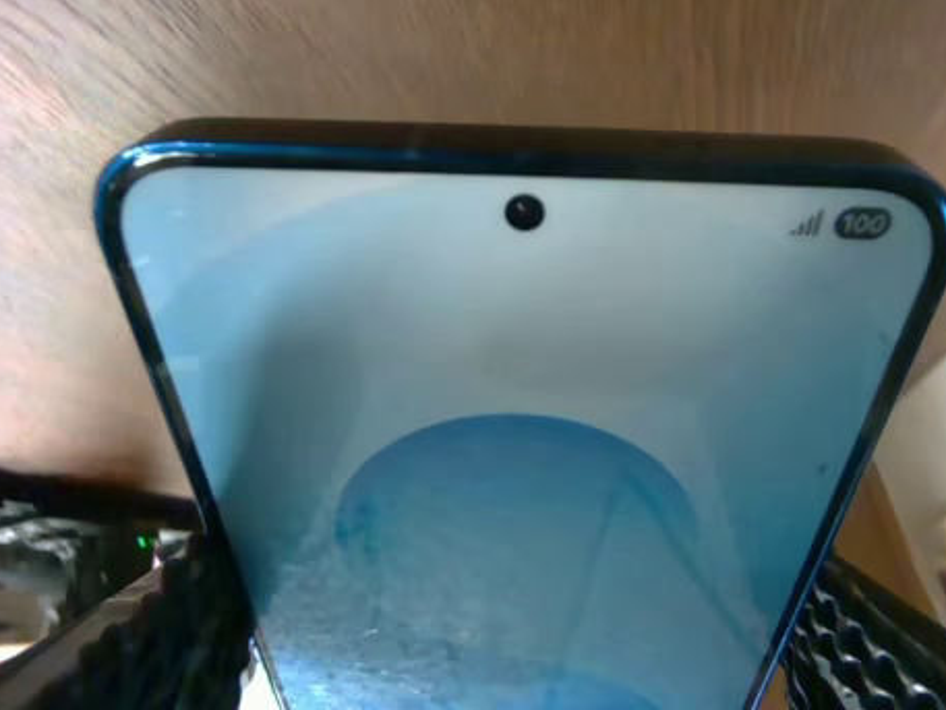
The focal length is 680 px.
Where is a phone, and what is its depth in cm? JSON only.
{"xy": [526, 346], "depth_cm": 6.6}
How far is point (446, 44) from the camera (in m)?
0.199
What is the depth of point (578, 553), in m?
0.081
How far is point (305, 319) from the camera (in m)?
0.065
